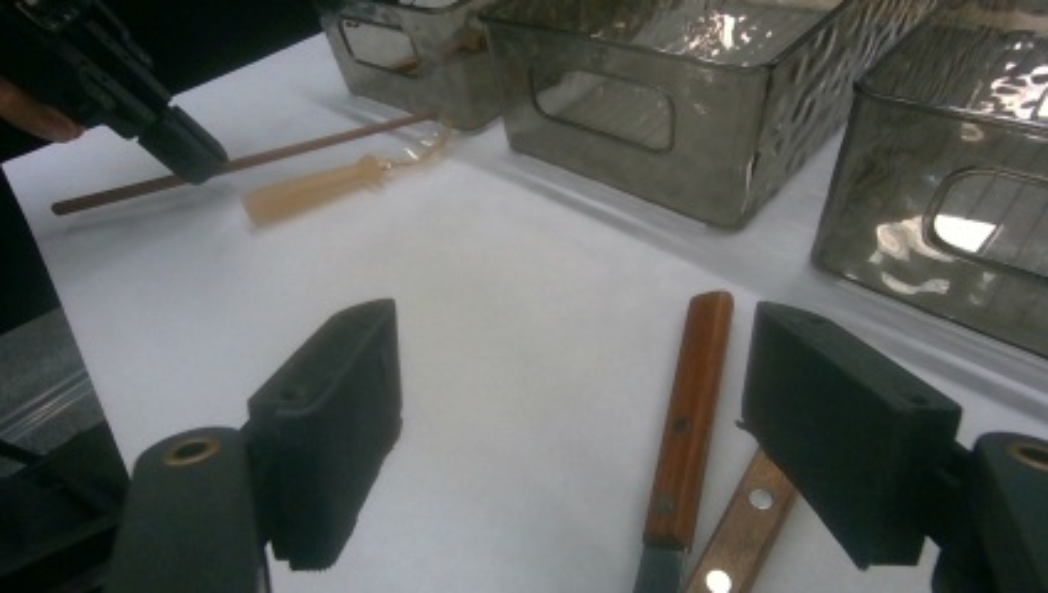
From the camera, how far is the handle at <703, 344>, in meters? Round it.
0.19 meters
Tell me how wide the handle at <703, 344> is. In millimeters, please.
13 millimeters
